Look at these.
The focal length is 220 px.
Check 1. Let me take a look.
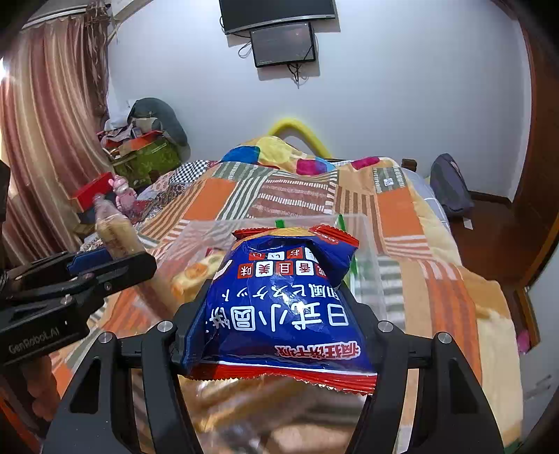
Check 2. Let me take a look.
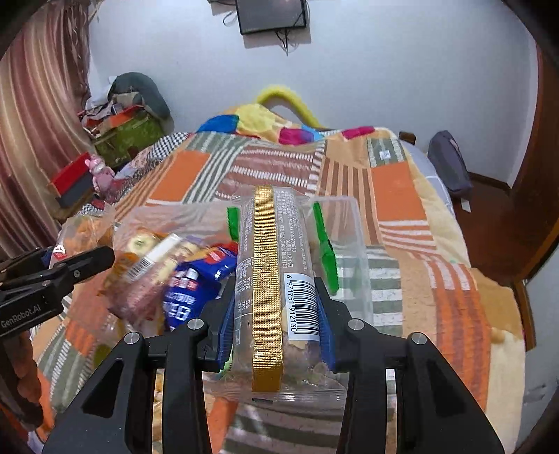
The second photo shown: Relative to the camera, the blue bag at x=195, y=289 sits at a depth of 13.4 centimeters.
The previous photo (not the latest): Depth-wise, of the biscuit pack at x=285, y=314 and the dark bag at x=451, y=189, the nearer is the biscuit pack.
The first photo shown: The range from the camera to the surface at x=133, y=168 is 134.1 centimeters.
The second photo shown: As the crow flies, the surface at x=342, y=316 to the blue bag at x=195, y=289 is 9.6 centimeters.
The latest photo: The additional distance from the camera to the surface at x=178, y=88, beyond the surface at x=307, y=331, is 113.7 centimeters.
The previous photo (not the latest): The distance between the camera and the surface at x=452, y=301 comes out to 18.2 centimeters.
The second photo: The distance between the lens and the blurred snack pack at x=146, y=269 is 16.8 centimeters.
